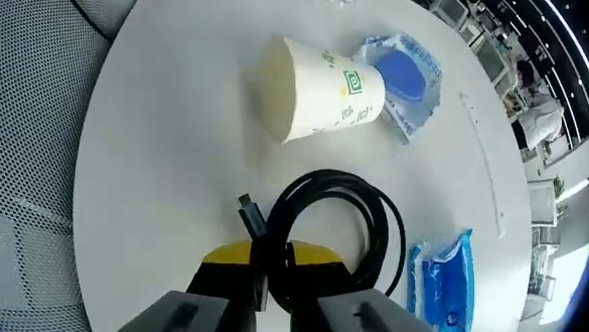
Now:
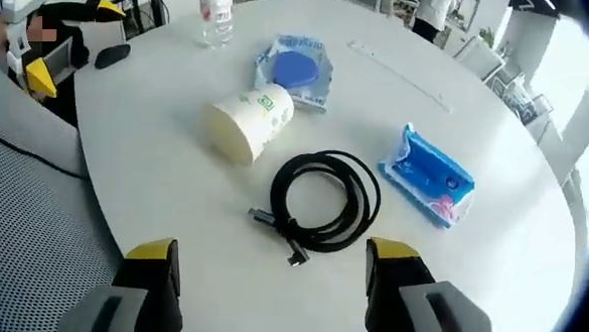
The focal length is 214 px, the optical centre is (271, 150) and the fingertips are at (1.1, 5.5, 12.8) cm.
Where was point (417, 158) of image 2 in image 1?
[449, 270]
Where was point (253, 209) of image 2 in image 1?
[248, 197]
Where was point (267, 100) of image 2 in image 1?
[356, 80]
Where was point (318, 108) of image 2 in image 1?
[402, 135]
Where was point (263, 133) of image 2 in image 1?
[323, 117]
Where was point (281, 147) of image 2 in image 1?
[332, 148]
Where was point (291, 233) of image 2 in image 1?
[269, 265]
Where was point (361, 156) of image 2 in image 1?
[406, 226]
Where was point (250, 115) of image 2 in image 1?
[322, 81]
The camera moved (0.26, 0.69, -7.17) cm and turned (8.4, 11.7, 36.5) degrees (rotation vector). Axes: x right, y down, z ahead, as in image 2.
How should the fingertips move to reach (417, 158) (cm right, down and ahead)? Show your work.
Match in image 1: (449, 270)
Lens distortion: too large to triangulate
Estimated depth ≈ 22.4 cm
Right of the camera ≈ 18.3 cm
Down from the camera ≈ 1.0 cm
Offset = (right, down, depth) - fingertips = (18.3, 1.0, 22.4) - (1.1, 5.5, 12.8) = (17.2, -4.5, 9.6) cm
Would closing now pinch that exact spot? no
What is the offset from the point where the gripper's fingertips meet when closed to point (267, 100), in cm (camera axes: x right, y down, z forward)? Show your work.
Match in image 1: (356, 80)
Lens distortion: small
Without the rotation = (356, 80) rotated by (-8.4, -11.7, -36.5) degrees = (265, 93)
Disparity in y = 93 - 100 = -7 px, too small to triangulate
Estimated depth ≈ 21.6 cm
Right of the camera ≈ -0.5 cm
Down from the camera ≈ -5.2 cm
Offset = (right, down, depth) - fingertips = (-0.5, -5.2, 21.6) - (1.1, 5.5, 12.8) = (-1.6, -10.7, 8.8) cm
Would closing now pinch that exact spot? no
